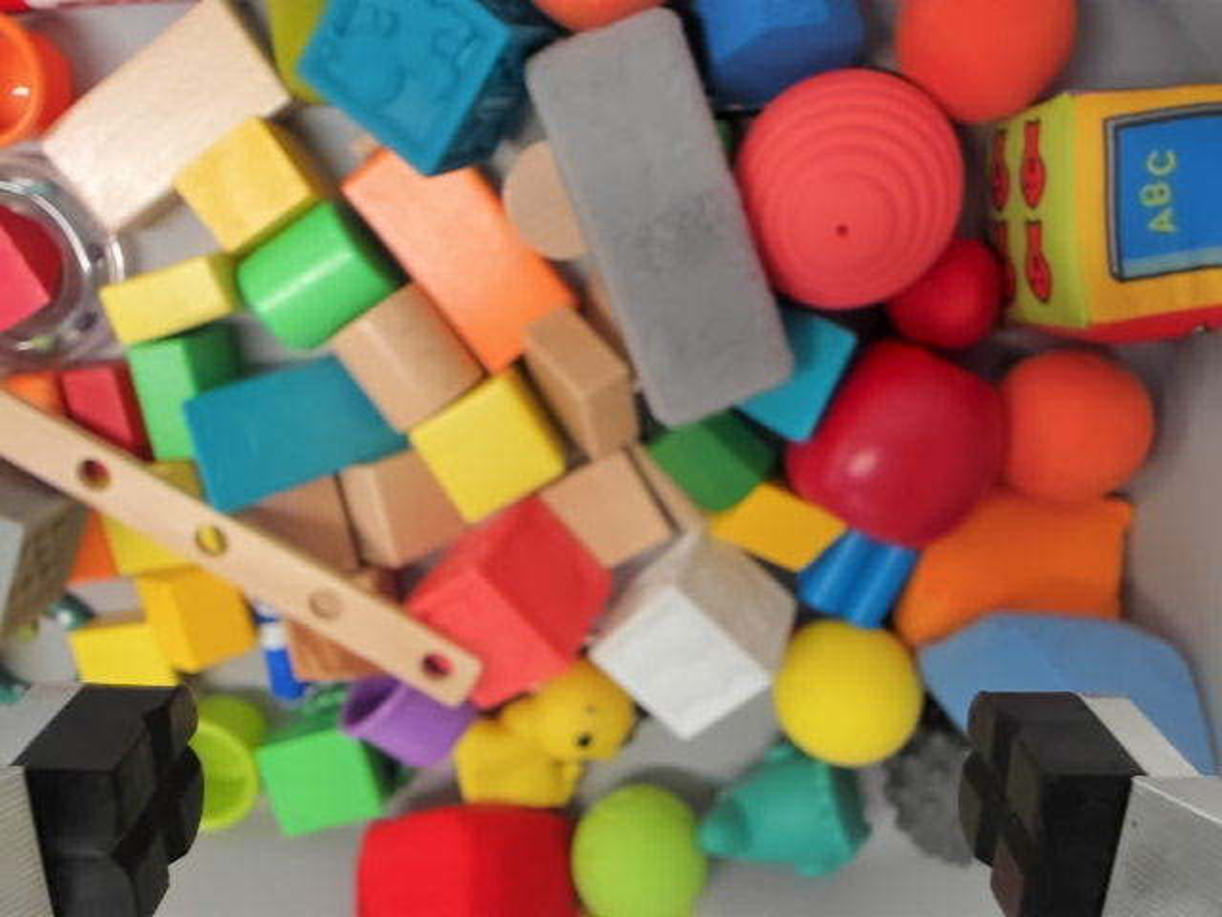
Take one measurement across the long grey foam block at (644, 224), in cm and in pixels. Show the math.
True size ≈ 5.1 cm
Opposite edges: (591, 244), (735, 191)
Apparent size = √((735 - 591)² + (244 - 191)²) = 153 px
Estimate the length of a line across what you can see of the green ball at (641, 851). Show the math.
True size ≈ 5.7 cm
Opposite edges: (573, 851), (699, 851)
Apparent size = 699 - 573 = 126 px
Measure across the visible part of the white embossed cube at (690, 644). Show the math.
True size ≈ 7.6 cm
Opposite edges: (637, 702), (760, 568)
Apparent size = √((760 - 637)² + (702 - 568)²) = 182 px
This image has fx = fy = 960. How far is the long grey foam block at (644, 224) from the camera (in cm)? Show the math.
Depth = focal length × true size / apparent size = 960 × 5.1 / 153 = 32.0 cm
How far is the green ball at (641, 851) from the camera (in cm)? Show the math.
Depth = focal length × true size / apparent size = 960 × 5.7 / 126 = 43.4 cm
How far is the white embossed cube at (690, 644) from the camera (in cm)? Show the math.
Depth = focal length × true size / apparent size = 960 × 7.6 / 182 = 40.1 cm
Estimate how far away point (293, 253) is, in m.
0.365
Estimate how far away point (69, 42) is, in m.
0.401
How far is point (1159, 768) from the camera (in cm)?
9.2
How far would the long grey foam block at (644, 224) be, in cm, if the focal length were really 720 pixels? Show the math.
Depth = focal length × true size / apparent size = 720 × 5.1 / 153 = 24.0 cm
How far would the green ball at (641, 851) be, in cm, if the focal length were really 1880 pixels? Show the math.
Depth = focal length × true size / apparent size = 1880 × 5.7 / 126 = 85.0 cm
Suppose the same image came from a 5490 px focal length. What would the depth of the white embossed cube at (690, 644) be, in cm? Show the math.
Depth = focal length × true size / apparent size = 5490 × 7.6 / 182 = 229.3 cm
